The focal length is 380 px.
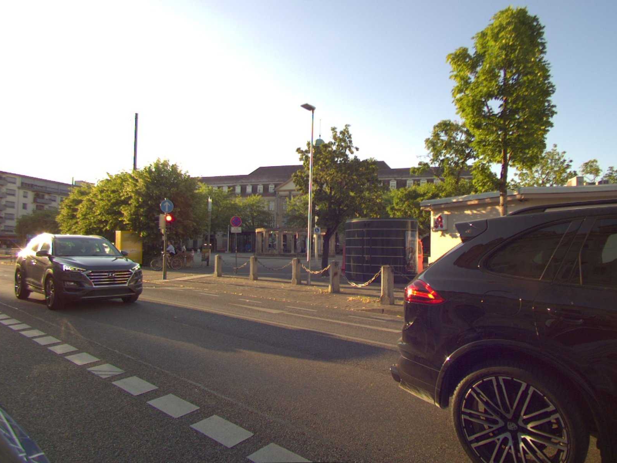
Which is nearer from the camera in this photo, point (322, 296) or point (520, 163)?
point (520, 163)

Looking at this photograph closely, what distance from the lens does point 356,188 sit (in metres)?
19.6

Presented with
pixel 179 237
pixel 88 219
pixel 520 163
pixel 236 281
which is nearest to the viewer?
pixel 520 163

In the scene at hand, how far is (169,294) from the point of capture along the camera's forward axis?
12387mm

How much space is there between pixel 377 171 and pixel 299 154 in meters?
4.55

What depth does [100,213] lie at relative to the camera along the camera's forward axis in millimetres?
29702

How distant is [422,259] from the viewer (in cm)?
311

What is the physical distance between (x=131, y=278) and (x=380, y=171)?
15658 mm

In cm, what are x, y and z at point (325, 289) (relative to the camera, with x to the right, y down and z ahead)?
(60, 204, 1377)

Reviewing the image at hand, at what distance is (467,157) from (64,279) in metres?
24.3

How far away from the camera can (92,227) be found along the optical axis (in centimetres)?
3048

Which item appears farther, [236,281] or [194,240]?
[194,240]

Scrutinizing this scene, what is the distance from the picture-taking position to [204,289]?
14722mm

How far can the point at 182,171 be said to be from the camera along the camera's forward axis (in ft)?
94.4

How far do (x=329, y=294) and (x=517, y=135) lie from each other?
6925 mm

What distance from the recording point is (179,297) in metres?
11.4

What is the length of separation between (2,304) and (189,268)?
17.9m

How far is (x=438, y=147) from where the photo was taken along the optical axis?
26.8 metres

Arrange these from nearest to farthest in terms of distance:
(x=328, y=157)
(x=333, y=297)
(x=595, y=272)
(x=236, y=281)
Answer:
(x=595, y=272) < (x=333, y=297) < (x=236, y=281) < (x=328, y=157)

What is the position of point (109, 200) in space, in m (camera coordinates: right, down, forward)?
(-14.46, -2.15, 27.99)

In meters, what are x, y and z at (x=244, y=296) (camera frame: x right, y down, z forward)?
(-2.16, 2.12, 12.92)

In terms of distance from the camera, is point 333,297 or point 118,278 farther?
point 333,297

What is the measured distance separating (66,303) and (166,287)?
5957 millimetres
